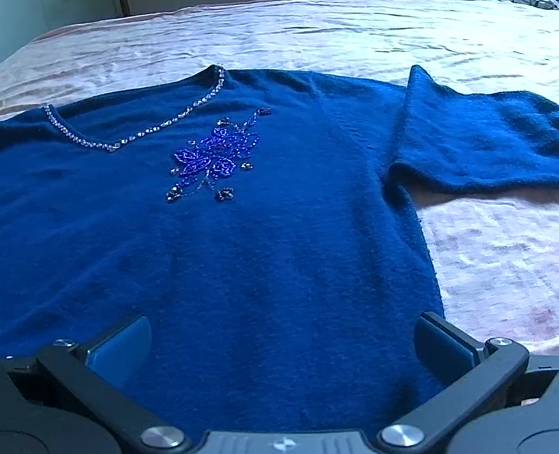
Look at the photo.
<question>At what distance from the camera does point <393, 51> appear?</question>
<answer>Around 41.3 cm</answer>
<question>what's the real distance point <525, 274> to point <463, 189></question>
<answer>Around 6.9 cm</answer>
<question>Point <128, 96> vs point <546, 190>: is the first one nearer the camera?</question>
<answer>No</answer>
